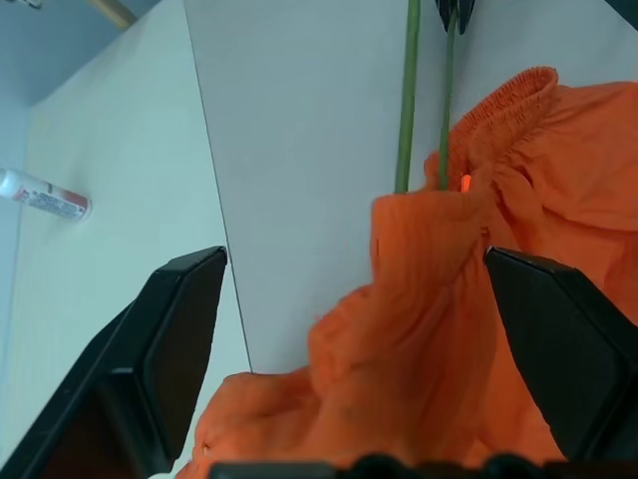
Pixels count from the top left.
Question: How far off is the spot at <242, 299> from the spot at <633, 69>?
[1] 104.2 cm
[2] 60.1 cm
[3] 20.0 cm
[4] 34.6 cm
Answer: 4

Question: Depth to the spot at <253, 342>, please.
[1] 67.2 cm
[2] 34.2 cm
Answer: 2

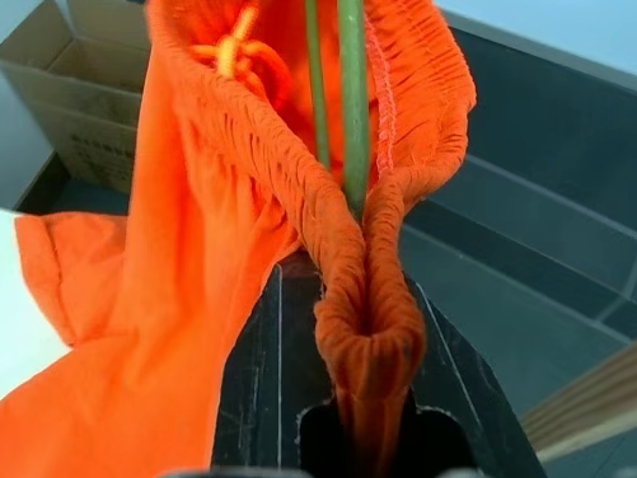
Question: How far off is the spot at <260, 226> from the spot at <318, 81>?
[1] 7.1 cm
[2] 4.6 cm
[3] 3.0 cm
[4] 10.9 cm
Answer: 2

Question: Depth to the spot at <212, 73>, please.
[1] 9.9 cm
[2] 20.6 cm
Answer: 1

